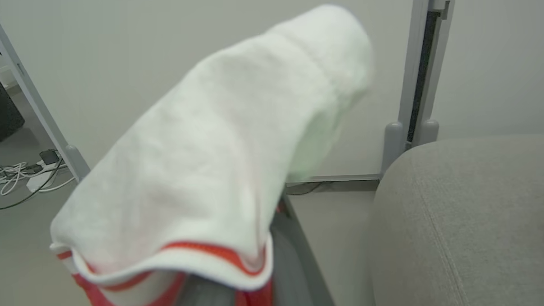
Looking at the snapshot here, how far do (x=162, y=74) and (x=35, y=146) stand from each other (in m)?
1.290

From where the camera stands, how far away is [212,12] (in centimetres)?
58.6

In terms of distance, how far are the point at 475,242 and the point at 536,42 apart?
545 millimetres

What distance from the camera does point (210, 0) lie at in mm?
573

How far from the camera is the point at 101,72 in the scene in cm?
68.0

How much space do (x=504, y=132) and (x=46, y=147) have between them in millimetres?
1907

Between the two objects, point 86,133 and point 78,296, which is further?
point 86,133

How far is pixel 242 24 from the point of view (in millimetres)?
596

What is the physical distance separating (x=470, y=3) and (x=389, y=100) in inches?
9.14

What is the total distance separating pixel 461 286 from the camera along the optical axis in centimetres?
24.8

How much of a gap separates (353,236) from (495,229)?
462mm

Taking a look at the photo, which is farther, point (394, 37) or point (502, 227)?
point (394, 37)

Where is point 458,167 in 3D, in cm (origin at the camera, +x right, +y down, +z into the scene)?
(24.3, 1.8, 36.5)

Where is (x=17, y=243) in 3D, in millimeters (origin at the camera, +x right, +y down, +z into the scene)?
(-839, 297, 819)

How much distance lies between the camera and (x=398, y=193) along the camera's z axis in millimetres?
394

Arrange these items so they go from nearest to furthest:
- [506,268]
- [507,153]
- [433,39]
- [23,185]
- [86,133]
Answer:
1. [506,268]
2. [507,153]
3. [433,39]
4. [86,133]
5. [23,185]

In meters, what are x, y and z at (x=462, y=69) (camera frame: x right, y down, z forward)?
(0.412, -0.181, 0.609)

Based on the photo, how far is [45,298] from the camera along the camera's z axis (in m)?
0.644

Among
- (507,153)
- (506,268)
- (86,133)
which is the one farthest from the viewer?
(86,133)

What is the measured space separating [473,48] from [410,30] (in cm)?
13.9

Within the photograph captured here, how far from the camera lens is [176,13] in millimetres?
592

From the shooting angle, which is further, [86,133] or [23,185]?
[23,185]

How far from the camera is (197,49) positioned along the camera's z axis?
2.072 feet
